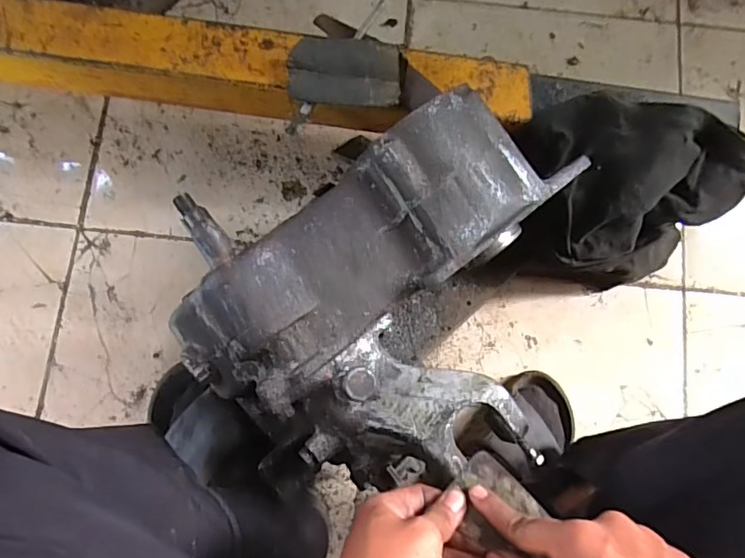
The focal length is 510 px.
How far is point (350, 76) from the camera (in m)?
0.530
